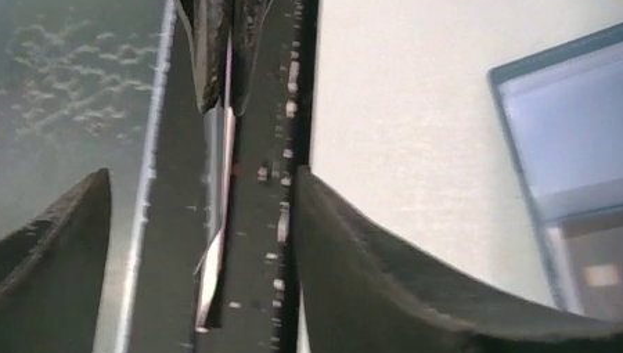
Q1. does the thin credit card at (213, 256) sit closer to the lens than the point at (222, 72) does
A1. No.

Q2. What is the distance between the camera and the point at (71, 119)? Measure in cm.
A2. 50.1 cm.

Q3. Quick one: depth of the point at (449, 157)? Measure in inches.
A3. 13.1 in.

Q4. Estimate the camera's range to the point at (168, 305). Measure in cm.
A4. 39.6 cm.

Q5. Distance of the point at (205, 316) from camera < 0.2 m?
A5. No.

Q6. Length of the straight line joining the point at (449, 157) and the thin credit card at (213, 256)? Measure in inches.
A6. 6.2 in.

